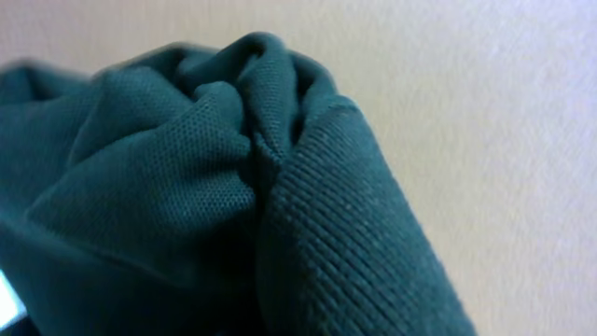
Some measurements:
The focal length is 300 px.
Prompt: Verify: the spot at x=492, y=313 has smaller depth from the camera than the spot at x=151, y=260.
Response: no

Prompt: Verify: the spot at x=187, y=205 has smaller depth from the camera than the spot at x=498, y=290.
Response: yes

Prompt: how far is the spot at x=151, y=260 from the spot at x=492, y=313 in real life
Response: about 30.1 centimetres

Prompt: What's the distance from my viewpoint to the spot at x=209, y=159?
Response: about 7.1 centimetres

